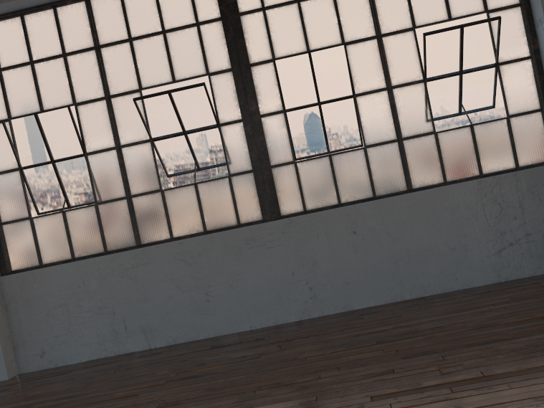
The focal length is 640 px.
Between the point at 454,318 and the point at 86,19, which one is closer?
the point at 454,318

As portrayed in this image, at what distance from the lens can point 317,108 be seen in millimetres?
5527

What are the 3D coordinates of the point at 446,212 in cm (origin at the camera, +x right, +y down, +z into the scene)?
(147, 7, 536)

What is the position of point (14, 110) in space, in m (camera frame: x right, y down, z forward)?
(-2.31, -0.83, 5.73)

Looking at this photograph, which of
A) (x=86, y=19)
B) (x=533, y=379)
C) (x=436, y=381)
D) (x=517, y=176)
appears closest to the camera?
(x=533, y=379)

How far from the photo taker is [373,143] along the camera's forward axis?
5477 millimetres

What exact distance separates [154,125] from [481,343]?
129 inches

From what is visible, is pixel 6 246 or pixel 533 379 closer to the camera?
pixel 533 379

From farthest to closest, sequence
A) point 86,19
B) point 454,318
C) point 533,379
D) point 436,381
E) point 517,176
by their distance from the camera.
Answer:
point 86,19, point 517,176, point 454,318, point 436,381, point 533,379

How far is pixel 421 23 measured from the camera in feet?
17.8

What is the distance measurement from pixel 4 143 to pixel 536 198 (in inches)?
184

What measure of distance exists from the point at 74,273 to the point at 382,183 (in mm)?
2813

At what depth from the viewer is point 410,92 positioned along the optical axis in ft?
17.9

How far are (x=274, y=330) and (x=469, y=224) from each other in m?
1.87

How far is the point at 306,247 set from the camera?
5.46 m

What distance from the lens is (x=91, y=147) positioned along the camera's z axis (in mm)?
5673

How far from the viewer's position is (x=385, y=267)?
17.7 ft

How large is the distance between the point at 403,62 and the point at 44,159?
3275 mm

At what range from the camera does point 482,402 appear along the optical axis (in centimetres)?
273

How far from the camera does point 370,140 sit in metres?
5.48

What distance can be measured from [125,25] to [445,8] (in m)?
2.77

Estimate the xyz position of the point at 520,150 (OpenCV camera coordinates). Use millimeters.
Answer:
(2107, -449, 5382)
